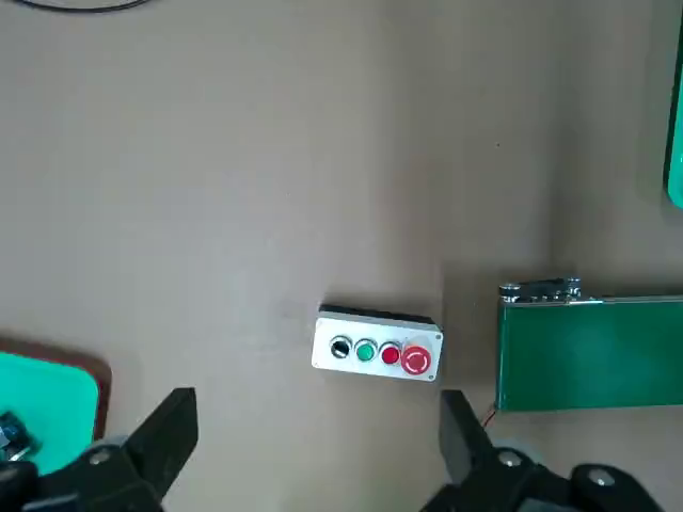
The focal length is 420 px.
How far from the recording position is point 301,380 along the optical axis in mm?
632

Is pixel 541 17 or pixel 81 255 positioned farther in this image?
pixel 81 255

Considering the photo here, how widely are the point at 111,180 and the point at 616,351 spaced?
73.8cm

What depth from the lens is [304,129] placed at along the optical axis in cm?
56.8

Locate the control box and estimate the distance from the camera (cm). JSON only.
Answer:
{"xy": [376, 346], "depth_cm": 54.7}

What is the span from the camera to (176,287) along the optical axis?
60.4cm

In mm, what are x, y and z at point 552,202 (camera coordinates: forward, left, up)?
(589, -299, 86)

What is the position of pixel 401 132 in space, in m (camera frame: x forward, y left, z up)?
(0.570, -0.081, 0.178)

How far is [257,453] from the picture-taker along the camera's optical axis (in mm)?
652

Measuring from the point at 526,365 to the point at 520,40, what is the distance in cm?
44.0

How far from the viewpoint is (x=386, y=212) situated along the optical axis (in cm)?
58.9

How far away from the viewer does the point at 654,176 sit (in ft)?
1.916

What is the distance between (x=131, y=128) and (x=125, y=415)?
0.432 m

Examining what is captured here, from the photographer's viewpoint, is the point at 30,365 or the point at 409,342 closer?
the point at 409,342

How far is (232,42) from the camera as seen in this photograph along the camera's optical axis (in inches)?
21.53

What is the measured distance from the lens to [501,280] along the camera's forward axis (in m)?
0.608

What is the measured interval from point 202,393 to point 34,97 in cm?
47.6

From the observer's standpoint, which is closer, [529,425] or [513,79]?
[513,79]
